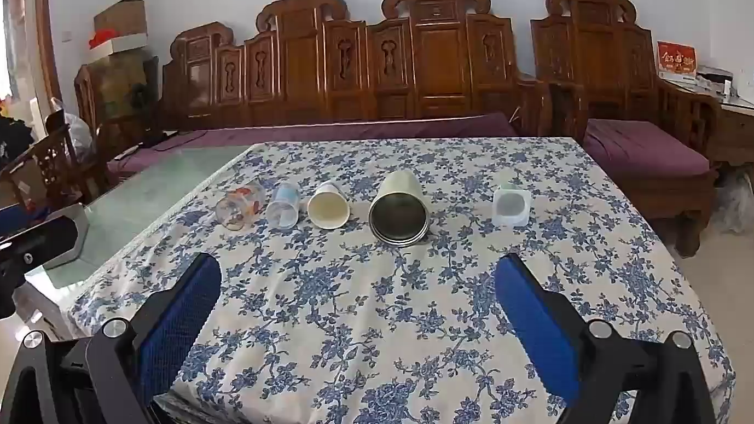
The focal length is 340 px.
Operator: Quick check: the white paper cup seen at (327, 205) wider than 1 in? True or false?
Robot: true
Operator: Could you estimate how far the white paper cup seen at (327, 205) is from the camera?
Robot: 0.567 m
